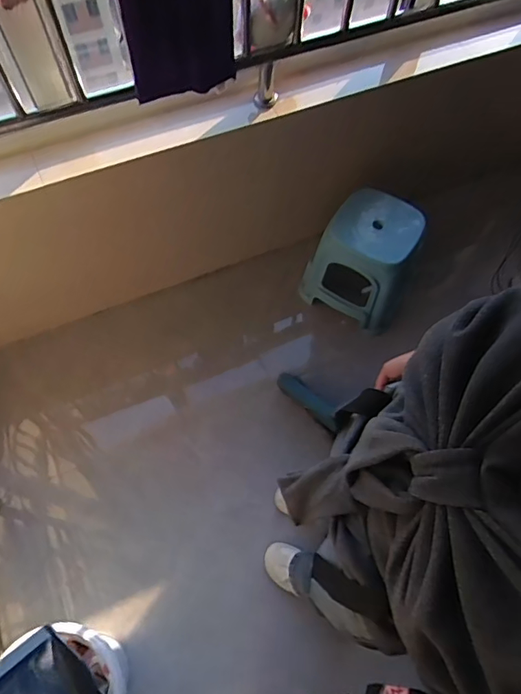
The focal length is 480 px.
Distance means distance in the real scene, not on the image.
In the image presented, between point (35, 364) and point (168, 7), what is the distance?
5.380 ft

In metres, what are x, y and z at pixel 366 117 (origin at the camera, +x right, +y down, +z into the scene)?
(0.284, -0.616, 1.301)

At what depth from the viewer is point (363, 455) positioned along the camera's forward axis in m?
0.37

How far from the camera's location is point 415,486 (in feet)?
0.98

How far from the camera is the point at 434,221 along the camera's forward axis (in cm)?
190.2

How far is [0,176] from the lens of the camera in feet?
3.65

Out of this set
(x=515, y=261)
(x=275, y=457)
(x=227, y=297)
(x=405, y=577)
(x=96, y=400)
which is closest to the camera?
(x=405, y=577)

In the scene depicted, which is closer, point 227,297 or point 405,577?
point 405,577

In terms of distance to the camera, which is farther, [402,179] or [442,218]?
[442,218]

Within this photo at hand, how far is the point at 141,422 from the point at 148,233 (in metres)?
1.19

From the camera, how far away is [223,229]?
1.52 metres

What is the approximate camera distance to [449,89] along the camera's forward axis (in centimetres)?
128.8

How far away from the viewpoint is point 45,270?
140.7cm

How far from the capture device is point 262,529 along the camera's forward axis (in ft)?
4.37

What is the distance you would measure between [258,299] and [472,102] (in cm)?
96.4

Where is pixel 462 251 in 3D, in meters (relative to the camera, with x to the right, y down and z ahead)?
(0.890, -0.418, 2.128)

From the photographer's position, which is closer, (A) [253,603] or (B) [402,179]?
(A) [253,603]

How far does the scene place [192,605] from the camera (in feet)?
4.10

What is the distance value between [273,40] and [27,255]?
2.727ft

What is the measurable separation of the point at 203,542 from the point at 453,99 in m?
1.40

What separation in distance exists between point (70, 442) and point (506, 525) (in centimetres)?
223.7

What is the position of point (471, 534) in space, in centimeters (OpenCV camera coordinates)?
(11.5, 10.3, 26.4)

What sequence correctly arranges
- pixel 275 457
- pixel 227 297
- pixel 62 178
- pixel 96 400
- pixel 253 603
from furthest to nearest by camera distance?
1. pixel 96 400
2. pixel 227 297
3. pixel 275 457
4. pixel 253 603
5. pixel 62 178
